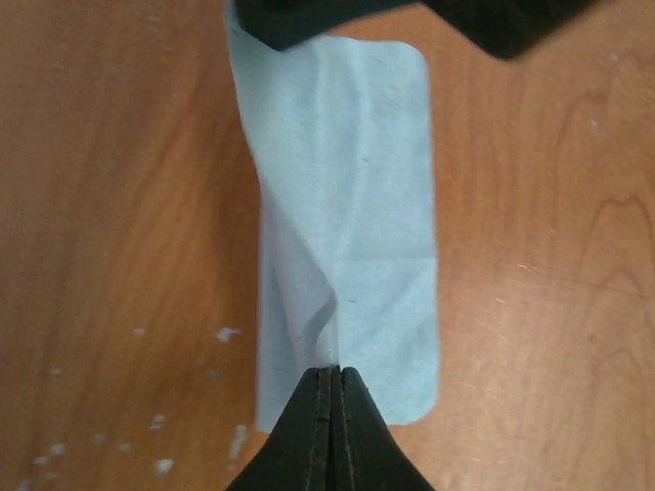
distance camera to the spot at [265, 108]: 5.6 inches
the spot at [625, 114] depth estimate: 6.1 inches
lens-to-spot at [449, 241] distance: 5.7 inches
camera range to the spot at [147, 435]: 5.1 inches
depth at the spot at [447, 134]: 5.9 inches
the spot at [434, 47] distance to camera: 6.1 inches
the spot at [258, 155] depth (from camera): 5.6 inches
